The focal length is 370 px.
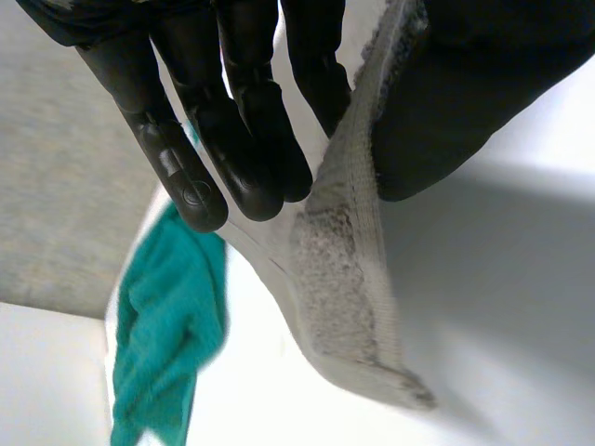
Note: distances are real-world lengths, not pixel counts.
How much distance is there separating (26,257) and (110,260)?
0.448 ft

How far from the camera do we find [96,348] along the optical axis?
633mm

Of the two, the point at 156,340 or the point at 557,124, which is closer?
the point at 557,124

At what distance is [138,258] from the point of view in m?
0.417

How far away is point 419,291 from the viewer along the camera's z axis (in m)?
0.182

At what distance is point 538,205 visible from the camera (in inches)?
6.06

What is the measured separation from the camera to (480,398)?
0.145 metres

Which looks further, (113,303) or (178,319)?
(113,303)

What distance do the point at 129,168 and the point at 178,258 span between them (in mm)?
417

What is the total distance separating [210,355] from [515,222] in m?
0.256

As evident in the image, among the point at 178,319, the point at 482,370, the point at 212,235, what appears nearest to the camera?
the point at 482,370

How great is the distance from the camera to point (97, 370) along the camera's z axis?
1.914 feet

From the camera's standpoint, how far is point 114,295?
0.717 meters

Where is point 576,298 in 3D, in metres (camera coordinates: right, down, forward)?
(0.105, 0.027, 0.136)

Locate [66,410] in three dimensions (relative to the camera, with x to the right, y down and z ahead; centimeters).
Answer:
(-31.3, 24.9, 48.8)

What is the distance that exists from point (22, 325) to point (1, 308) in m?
0.058

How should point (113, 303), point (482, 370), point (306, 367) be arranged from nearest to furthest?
point (482, 370), point (306, 367), point (113, 303)

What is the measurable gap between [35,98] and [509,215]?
72.1 centimetres

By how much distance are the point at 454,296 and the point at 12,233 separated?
0.740m

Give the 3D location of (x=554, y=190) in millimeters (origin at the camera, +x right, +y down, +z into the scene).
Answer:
(108, -15, 152)

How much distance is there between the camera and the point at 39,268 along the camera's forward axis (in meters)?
0.668

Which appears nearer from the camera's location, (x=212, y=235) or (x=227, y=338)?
(x=227, y=338)

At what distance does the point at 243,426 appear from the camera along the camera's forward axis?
0.259 meters
